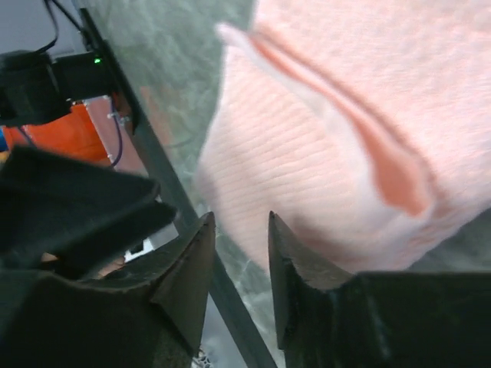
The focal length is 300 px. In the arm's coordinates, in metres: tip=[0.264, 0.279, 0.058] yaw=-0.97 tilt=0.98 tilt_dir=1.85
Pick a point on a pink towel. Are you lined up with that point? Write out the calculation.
Pink towel: at (350, 129)
Spot straight below the gripper: (280, 201)
Gap right in the image ≈ 0.031 m
Gap up in the image ≈ 0.052 m
Image right, in the arm's axes = (cos(yaw), sin(yaw)) = (cos(-0.97), sin(-0.97)) = (0.565, -0.825)
Image up, in the arm's axes = (-sin(yaw), cos(yaw)) = (0.825, 0.565)
Move = gap right × image right + gap up × image up = 0.031 × (0.565, -0.825) + 0.052 × (0.825, 0.565) = (0.060, 0.004) m
New position = tip + move = (0.264, 0.279) + (0.060, 0.004) = (0.324, 0.283) m
Length of the move = √(0.060² + 0.004²) = 0.060 m
Lined up (within 0.02 m)? 0.060 ≥ 0.02, so no
